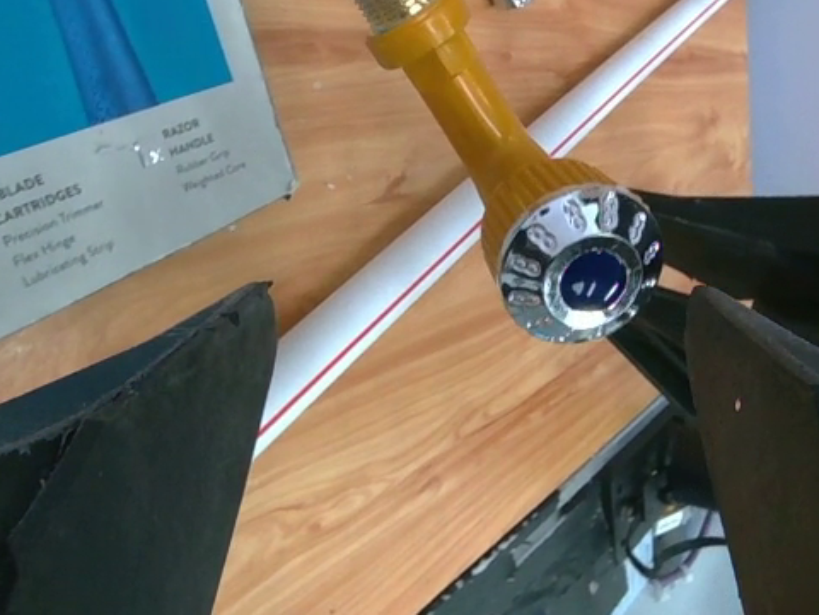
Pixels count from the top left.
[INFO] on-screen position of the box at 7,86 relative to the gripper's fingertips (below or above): Above
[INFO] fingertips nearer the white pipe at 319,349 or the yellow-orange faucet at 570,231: The yellow-orange faucet
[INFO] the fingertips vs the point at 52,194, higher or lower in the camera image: Lower
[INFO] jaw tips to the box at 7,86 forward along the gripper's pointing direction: 5 centimetres
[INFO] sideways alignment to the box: Left by 11 centimetres
